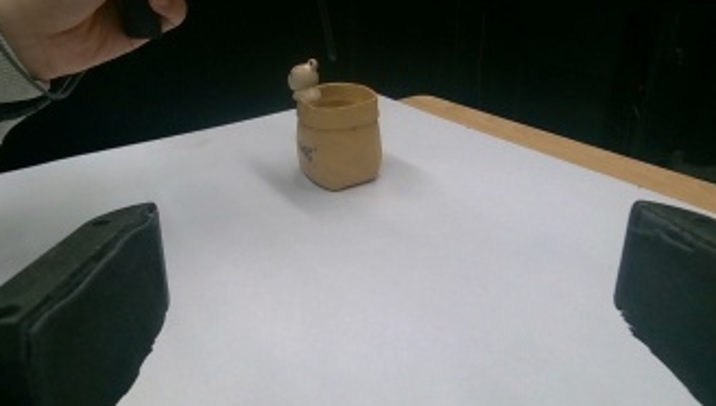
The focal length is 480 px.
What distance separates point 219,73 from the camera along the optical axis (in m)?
1.099

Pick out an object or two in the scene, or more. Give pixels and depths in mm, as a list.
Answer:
- pot (339, 134): 398 mm

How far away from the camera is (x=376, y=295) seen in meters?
0.296

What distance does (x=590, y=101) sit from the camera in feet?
4.838

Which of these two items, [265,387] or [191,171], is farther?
[191,171]

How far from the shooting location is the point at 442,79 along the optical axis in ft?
4.972

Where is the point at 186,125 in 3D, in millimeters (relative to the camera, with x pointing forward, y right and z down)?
(1112, -408, -184)

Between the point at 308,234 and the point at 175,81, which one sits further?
the point at 175,81

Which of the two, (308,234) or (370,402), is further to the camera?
(308,234)

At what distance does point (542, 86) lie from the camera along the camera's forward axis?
1.495 metres

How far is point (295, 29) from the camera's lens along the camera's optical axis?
1.165 metres

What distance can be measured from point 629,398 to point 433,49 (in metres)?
1.355

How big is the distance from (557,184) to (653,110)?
1.261 m

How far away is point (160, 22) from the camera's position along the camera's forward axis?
32.0 cm

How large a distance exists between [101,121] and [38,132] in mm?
122

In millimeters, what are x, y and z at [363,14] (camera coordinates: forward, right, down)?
(1285, 15, -518)

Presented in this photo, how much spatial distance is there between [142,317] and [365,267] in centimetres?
24.6

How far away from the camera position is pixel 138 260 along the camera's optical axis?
3.12 inches
